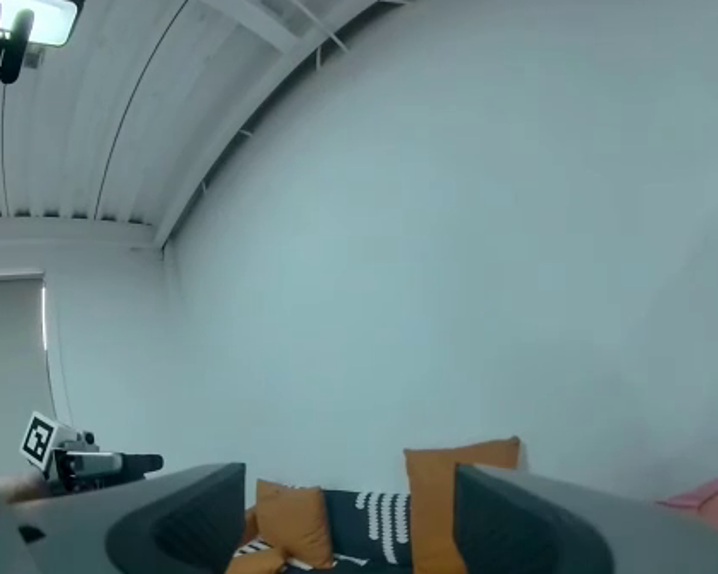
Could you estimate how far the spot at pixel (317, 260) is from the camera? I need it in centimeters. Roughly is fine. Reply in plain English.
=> Measured from the camera, the spot at pixel (317, 260) is 111 cm away.
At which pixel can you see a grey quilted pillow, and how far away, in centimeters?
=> There isn't a grey quilted pillow in this view.
